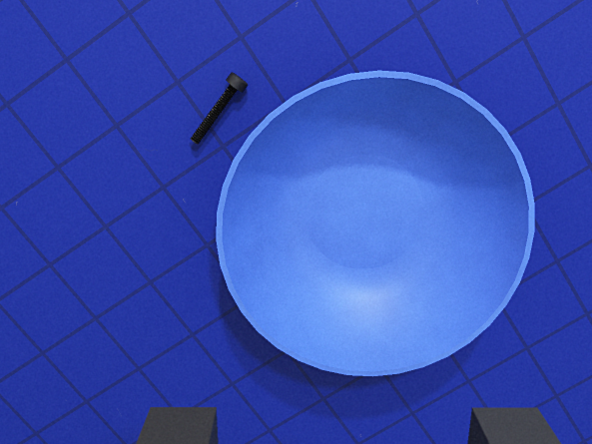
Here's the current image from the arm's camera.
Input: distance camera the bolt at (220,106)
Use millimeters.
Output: about 299 mm
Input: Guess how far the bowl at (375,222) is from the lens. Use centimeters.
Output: about 32.3 cm
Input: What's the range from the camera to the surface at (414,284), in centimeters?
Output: about 32.6 cm
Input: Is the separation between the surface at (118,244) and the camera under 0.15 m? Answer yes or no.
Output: no
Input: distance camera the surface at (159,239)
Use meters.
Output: about 0.328 m
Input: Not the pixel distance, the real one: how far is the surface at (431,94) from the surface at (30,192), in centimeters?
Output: about 23.0 cm
